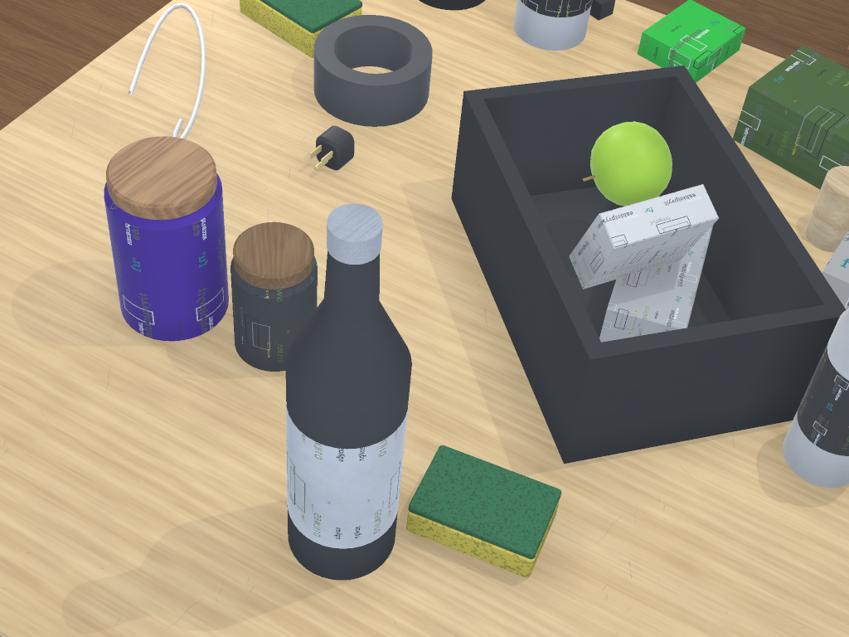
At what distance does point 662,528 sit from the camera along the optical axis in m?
0.94

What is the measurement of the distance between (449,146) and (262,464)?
400 millimetres

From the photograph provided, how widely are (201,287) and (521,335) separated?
252 mm

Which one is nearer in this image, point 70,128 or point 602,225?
point 602,225

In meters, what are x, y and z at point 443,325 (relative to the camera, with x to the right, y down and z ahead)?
(0.015, 0.006, 1.057)

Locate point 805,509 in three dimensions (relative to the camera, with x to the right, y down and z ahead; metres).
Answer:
(0.282, 0.141, 0.957)

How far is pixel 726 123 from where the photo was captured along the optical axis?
49.74 inches

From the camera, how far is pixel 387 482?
826 millimetres

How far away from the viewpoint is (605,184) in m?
1.03

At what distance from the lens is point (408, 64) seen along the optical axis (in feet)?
3.98

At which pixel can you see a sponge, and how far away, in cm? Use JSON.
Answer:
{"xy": [483, 510], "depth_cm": 89.9}

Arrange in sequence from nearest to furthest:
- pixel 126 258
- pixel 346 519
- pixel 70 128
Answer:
pixel 346 519
pixel 126 258
pixel 70 128

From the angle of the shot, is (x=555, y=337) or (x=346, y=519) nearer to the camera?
(x=346, y=519)

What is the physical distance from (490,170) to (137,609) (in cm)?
43.2

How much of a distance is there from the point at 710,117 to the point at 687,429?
0.27 m

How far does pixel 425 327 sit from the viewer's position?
105.4 cm

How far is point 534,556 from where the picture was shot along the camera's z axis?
2.886 ft

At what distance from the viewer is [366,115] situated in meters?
1.21
